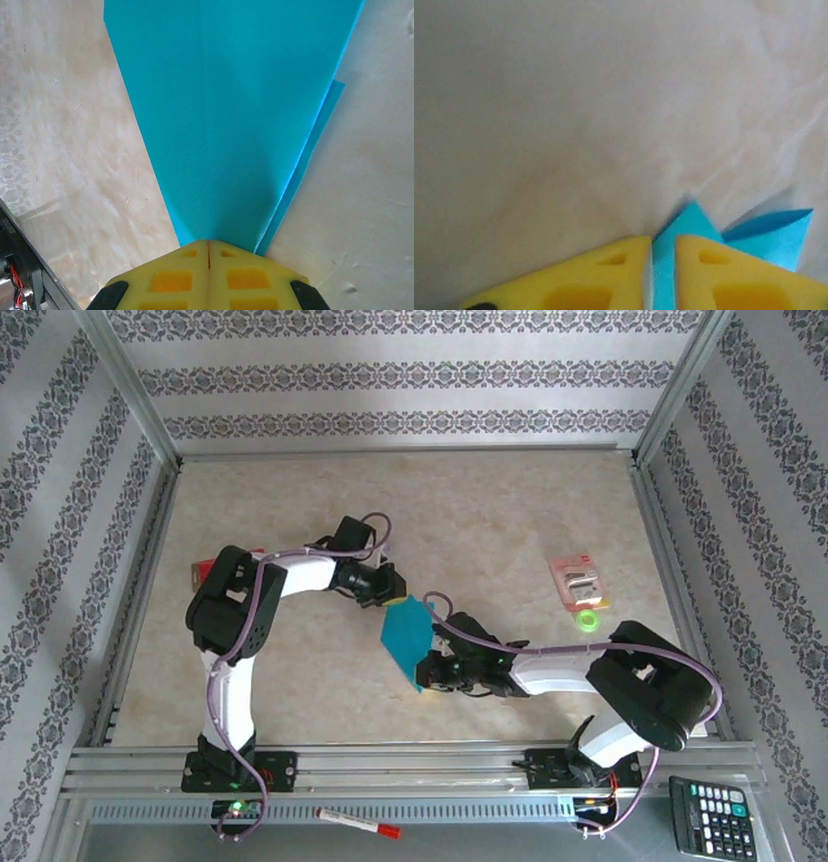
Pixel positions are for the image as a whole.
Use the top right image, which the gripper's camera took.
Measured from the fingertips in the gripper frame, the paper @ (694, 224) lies 0.007 m right, 0.001 m up and 0.009 m forward.
